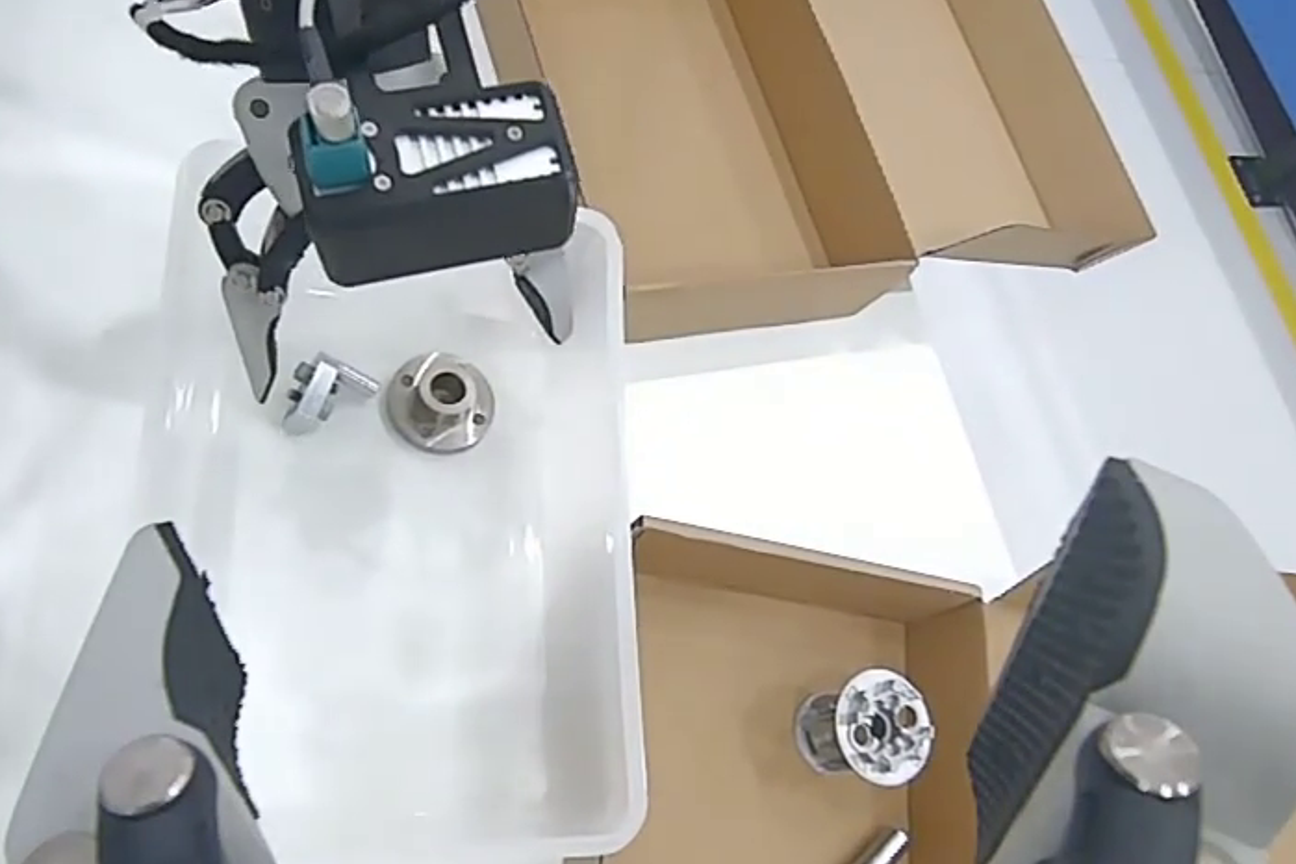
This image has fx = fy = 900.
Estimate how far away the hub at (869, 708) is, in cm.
44.2
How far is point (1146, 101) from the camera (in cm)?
187.6
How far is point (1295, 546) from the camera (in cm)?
159.4
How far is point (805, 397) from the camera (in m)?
0.58
